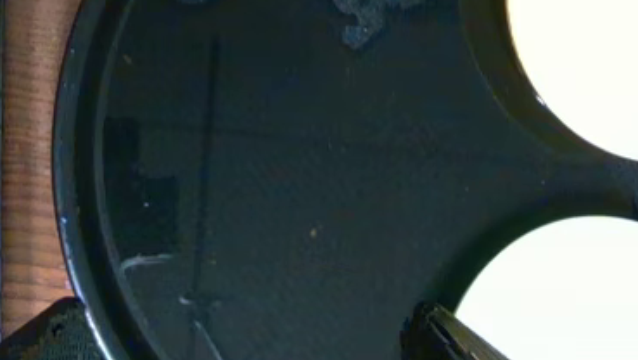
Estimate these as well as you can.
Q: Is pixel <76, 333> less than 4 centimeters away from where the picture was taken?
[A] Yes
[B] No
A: B
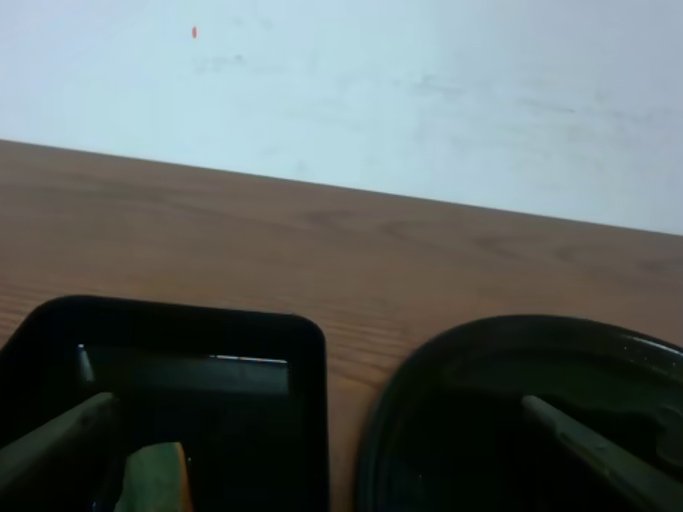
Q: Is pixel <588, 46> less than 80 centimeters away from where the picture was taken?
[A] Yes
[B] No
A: A
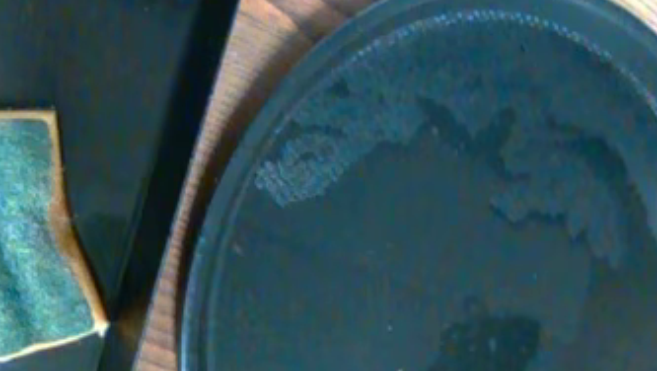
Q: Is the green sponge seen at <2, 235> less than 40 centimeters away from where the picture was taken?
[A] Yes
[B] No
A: A
